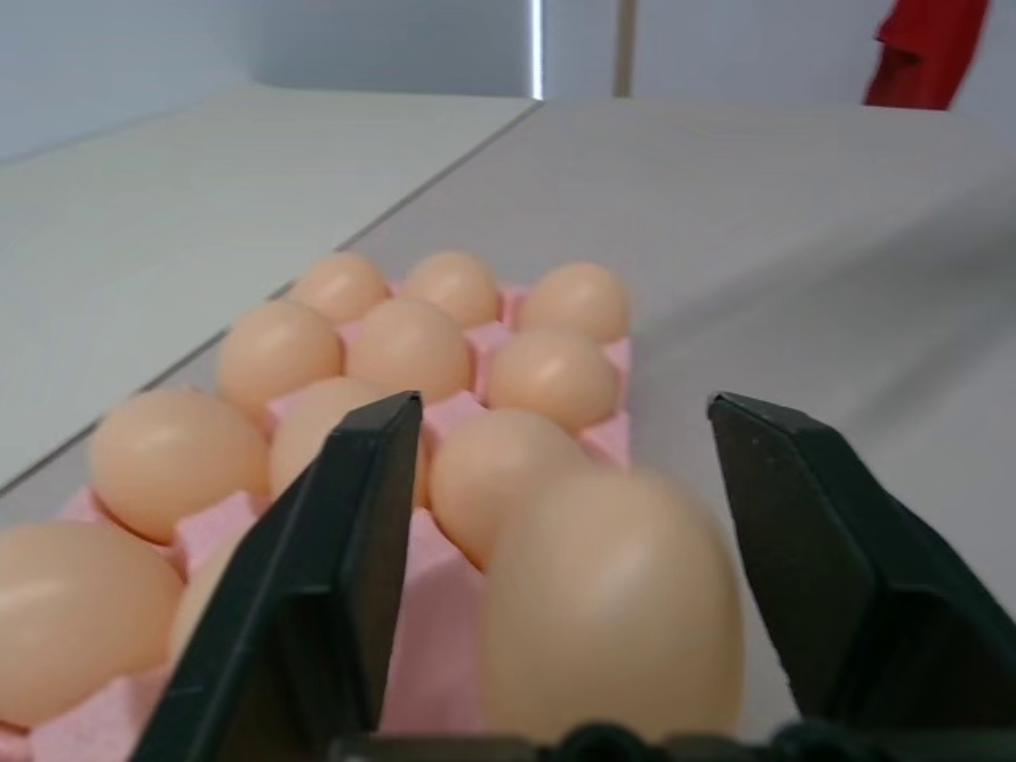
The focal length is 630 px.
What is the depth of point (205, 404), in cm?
16.3
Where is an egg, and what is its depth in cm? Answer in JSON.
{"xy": [89, 596], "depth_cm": 12.0}
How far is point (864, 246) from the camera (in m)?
0.324
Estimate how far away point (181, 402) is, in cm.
16.0
